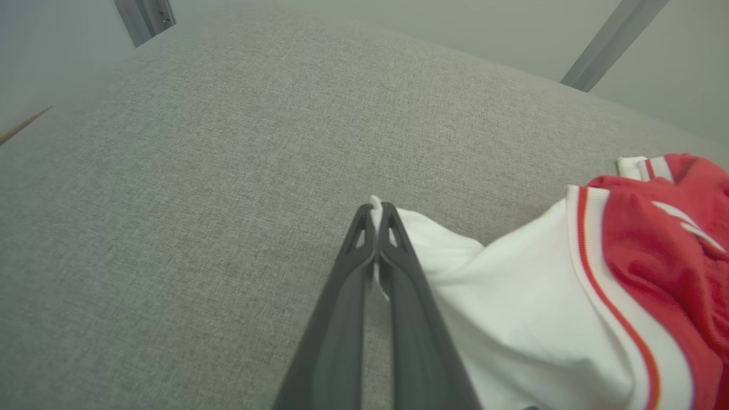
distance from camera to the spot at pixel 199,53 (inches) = 9.9
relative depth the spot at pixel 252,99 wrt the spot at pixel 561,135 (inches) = -1.3
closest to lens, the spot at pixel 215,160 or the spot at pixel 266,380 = spot at pixel 266,380
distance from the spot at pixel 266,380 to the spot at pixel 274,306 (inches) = 1.3
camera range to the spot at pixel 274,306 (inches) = 5.5
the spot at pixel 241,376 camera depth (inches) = 4.8
